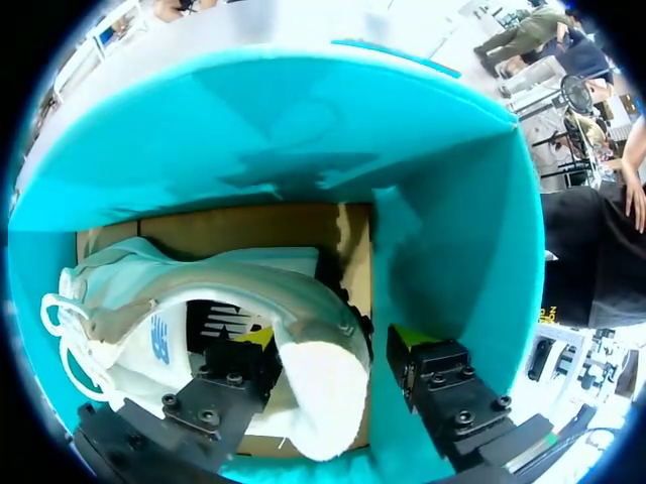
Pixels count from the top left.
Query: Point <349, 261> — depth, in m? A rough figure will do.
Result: 0.17 metres
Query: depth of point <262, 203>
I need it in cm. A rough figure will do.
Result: 14 centimetres
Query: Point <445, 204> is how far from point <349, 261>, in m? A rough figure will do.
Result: 0.10 metres
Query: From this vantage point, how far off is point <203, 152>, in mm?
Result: 61 millimetres
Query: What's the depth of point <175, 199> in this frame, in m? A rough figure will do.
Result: 0.10 metres
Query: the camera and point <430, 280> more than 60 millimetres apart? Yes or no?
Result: Yes
